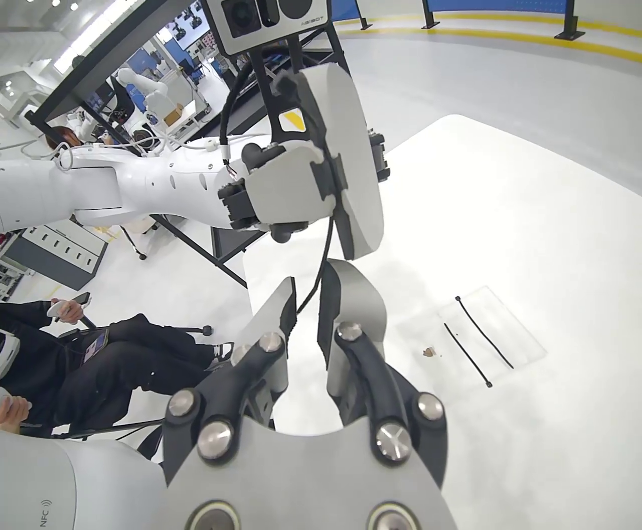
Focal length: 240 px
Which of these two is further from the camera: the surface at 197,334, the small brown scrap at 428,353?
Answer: The surface at 197,334.
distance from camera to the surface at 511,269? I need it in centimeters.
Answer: Roughly 31.2 centimeters.
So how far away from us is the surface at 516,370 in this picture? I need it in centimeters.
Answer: Roughly 25.7 centimeters.
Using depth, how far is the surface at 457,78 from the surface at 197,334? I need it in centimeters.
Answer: Roughly 256.0 centimeters.
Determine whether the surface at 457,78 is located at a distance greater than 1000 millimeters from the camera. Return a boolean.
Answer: True
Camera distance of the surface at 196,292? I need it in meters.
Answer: Roughly 1.600 meters.
